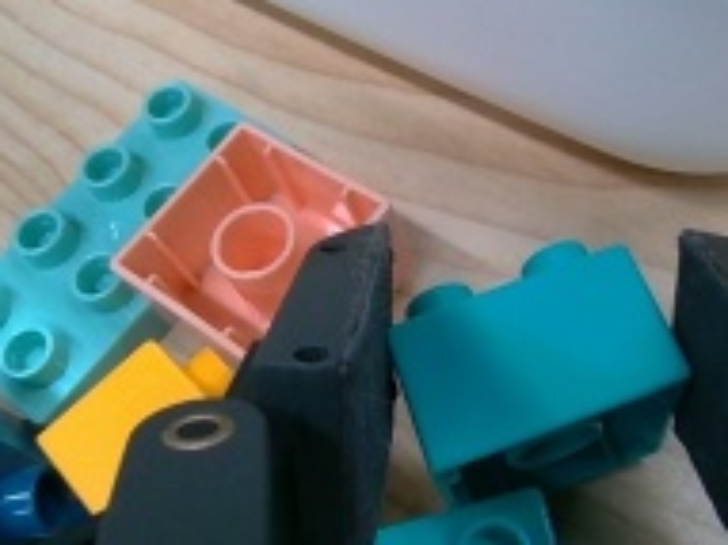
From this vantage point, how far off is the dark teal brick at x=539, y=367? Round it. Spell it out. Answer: Nine centimetres.
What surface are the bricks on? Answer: A light wood-grain surface.
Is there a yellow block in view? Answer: Yes, a yellow block is partly visible at the lower left.
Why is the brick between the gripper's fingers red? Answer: It isn't red; the brick between the fingers is teal.
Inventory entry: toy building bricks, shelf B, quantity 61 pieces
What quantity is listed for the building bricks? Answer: The listed quantity is 61 pieces.
